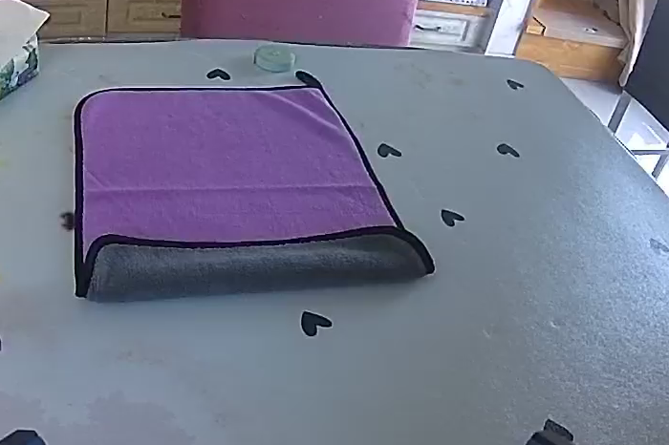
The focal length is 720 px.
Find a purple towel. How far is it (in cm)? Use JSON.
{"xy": [199, 189], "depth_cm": 64.7}
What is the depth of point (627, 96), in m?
1.94
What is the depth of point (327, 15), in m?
2.14
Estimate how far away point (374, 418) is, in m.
0.50
